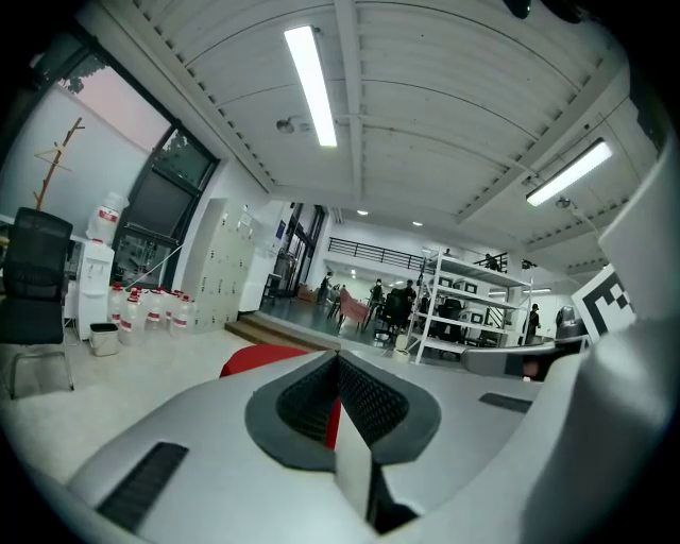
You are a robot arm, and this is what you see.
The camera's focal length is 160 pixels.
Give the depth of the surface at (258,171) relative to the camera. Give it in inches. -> Close to 94.4 inches.
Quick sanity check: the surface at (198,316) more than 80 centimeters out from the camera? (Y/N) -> Y
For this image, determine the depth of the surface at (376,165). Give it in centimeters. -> Its depth is about 190.8 centimeters.
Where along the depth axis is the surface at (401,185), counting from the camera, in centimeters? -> It's about 215.6 centimeters away.
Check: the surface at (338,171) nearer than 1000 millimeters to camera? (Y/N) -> N
